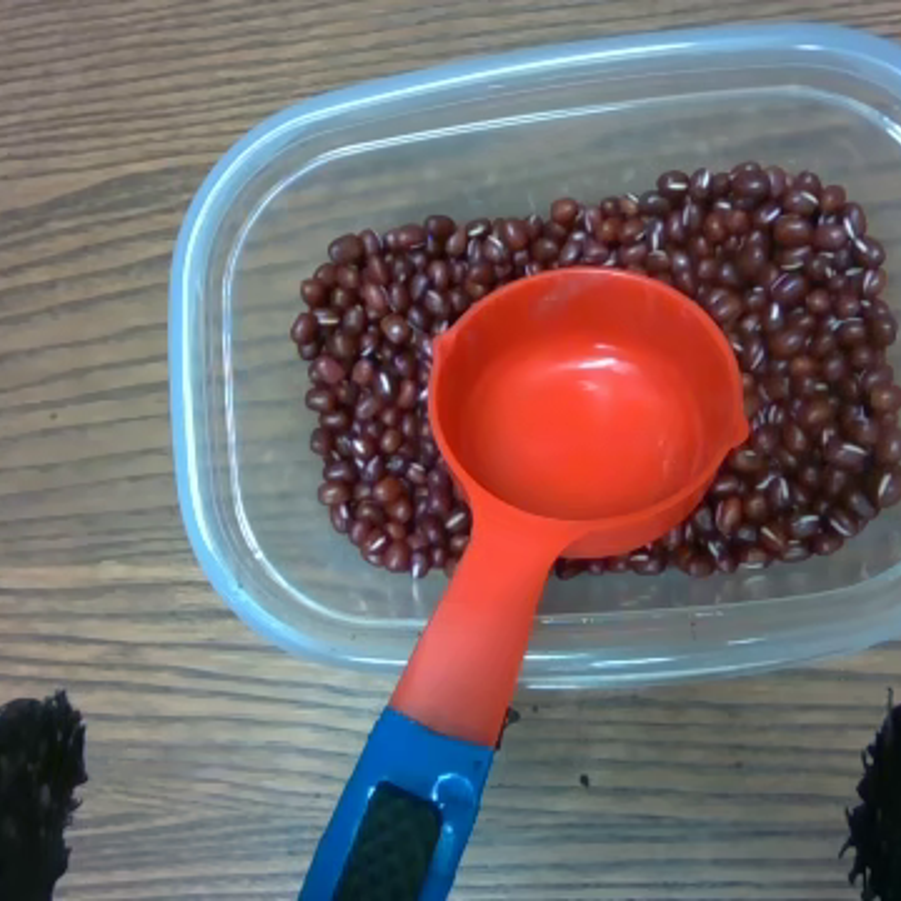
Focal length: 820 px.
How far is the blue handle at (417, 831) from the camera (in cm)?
13.4
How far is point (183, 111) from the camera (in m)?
0.247
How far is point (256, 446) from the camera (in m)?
0.176
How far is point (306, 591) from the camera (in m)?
0.165
